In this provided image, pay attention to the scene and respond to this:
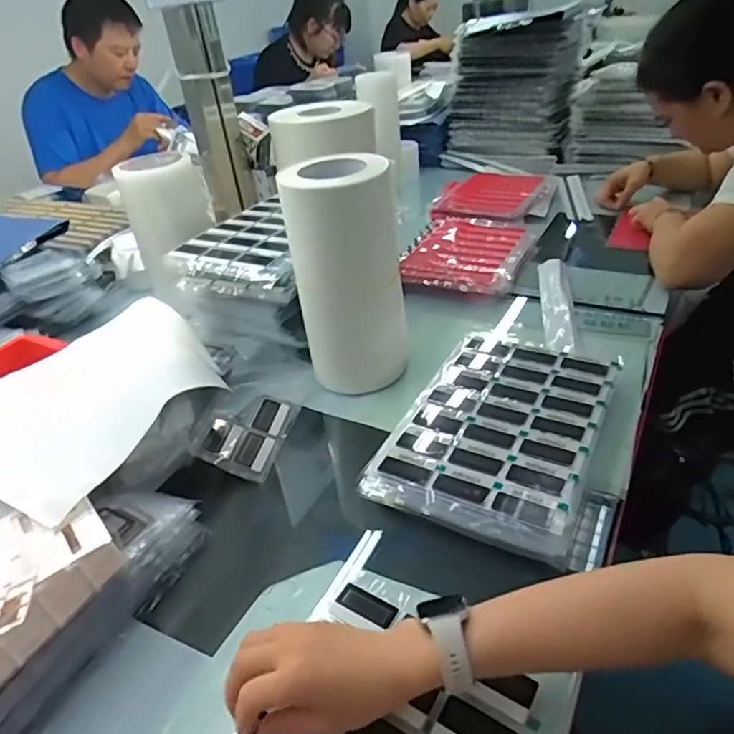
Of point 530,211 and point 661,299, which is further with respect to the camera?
point 530,211

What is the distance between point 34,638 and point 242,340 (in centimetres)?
47.7

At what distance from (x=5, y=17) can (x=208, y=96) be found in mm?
1367

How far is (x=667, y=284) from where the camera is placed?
3.226ft

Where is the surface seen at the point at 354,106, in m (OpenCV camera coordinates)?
(-0.024, -0.508, 1.091)

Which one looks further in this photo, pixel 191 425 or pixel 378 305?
pixel 378 305

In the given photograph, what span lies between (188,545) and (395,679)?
26.3cm

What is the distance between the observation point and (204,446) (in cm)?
63.7

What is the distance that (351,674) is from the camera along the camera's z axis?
0.388 meters

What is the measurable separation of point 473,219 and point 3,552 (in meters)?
0.966

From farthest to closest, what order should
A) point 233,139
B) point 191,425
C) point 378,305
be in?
point 233,139 → point 378,305 → point 191,425

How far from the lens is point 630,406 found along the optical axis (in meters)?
0.680

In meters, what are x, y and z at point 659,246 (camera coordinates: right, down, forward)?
(0.505, -0.208, 0.965)

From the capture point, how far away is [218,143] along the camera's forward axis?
106.5 cm

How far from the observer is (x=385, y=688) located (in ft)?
1.269

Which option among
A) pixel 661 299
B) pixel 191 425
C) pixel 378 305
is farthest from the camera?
pixel 661 299

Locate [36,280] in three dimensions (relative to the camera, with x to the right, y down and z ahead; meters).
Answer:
(-0.513, -0.134, 0.870)

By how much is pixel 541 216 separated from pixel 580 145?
1.767 feet

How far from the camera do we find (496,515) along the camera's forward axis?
0.529 metres

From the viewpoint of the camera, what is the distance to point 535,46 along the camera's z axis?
1.492 metres

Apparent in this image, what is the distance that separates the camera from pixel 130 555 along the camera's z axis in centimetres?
51.1

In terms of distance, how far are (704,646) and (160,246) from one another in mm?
880

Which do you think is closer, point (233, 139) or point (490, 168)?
point (233, 139)
